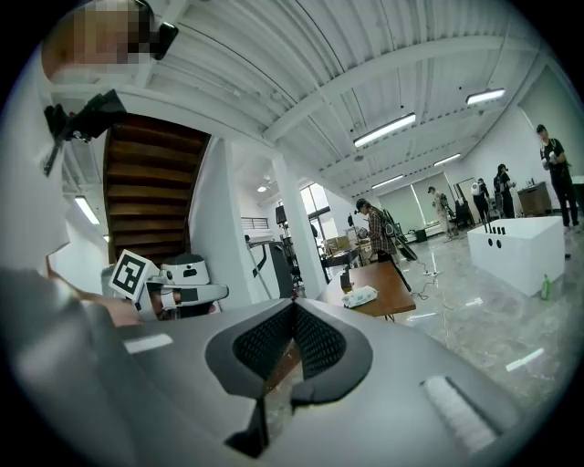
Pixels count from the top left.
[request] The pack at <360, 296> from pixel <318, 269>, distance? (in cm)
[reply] ~116 cm
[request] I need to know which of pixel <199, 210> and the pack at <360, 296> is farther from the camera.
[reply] pixel <199, 210>
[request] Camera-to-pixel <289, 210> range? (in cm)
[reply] ~192 cm
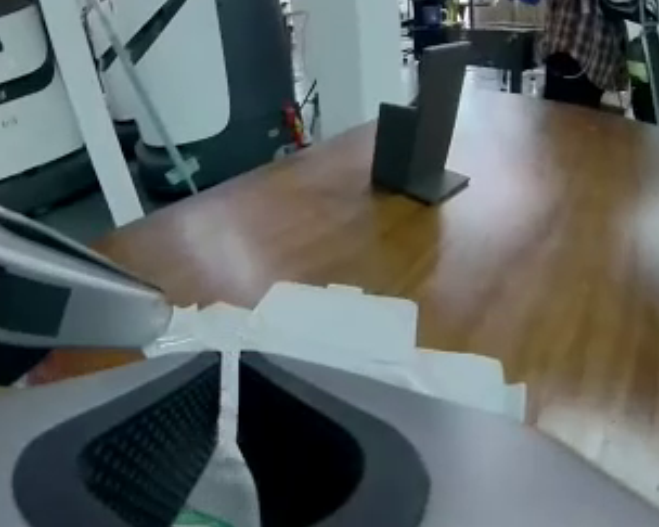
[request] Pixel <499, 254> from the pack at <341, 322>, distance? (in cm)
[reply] ~18 cm
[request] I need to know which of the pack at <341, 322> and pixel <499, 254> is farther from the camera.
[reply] pixel <499, 254>
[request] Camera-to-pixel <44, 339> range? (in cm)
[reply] ~8 cm
